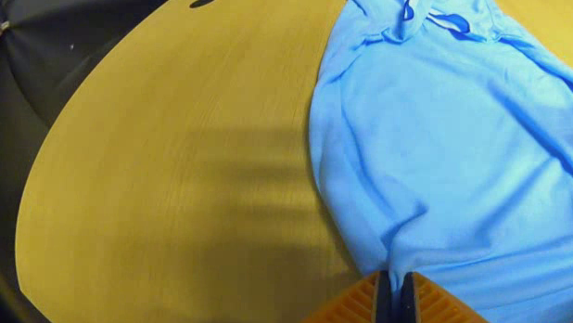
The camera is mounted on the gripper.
From the look of it, point (406, 290) is 0.11 m from the camera.
Of point (434, 55) and point (526, 158), the one in front from the camera's view is point (526, 158).
The depth of point (304, 216) is 0.18 m.
From the look of it, point (390, 96) is 0.22 m from the camera.
